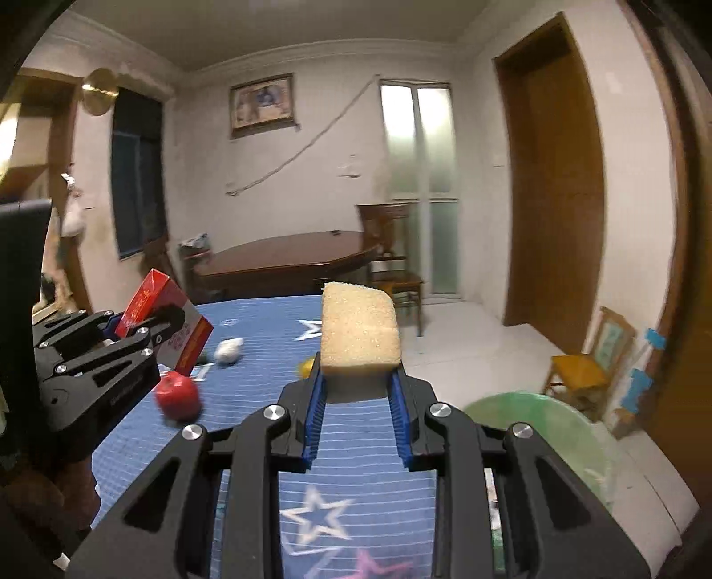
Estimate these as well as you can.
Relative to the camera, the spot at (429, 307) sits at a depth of 2.33 metres.
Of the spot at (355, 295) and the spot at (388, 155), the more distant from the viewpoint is the spot at (388, 155).
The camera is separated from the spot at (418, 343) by 1.79 metres.
